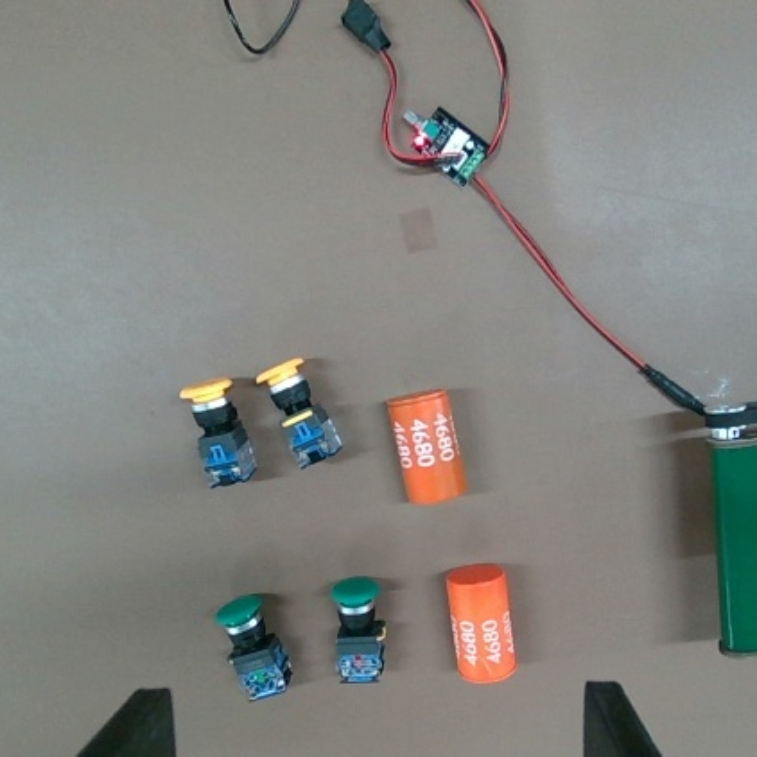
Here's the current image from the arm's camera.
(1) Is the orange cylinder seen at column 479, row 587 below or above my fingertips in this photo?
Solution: above
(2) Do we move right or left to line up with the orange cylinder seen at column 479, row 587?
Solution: right
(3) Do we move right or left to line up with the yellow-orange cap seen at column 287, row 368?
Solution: left
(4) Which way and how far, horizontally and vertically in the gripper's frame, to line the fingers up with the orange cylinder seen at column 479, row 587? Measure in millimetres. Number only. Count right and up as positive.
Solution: (49, -80)
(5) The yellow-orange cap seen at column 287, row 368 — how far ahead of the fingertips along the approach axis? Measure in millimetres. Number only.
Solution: 358
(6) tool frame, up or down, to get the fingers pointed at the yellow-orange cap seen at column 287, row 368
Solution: up
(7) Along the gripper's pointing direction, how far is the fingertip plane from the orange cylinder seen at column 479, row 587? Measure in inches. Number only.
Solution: 13.8
